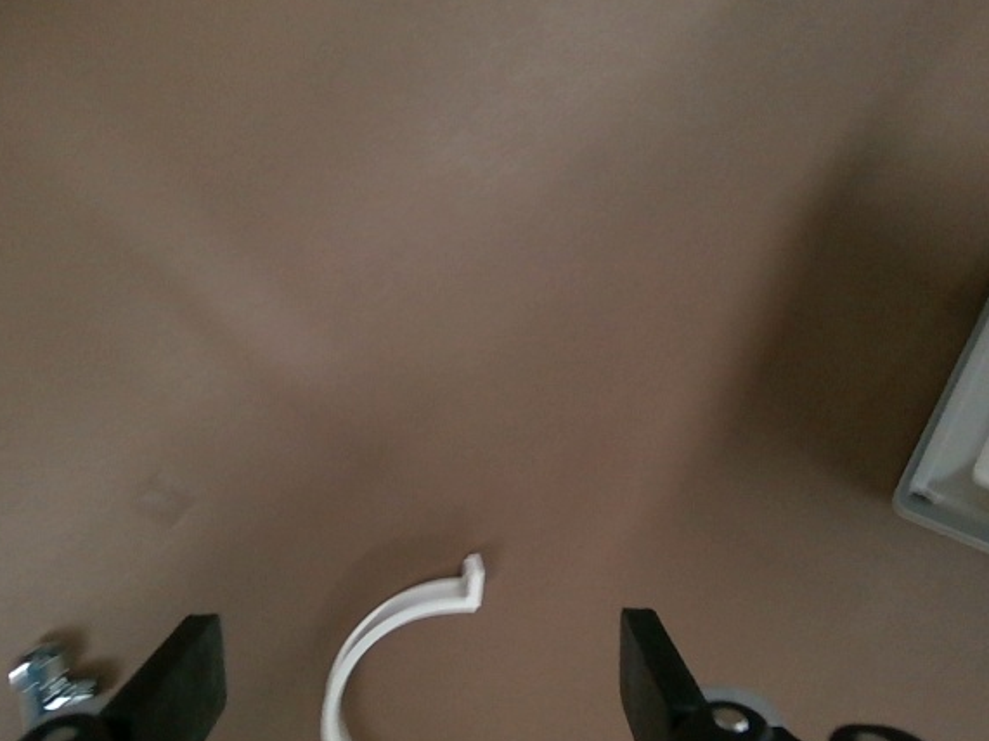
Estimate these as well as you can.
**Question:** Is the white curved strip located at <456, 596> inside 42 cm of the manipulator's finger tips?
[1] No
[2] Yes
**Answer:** 2

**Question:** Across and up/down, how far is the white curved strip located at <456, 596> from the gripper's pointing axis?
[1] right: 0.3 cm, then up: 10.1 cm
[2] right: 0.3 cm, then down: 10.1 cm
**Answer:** 2

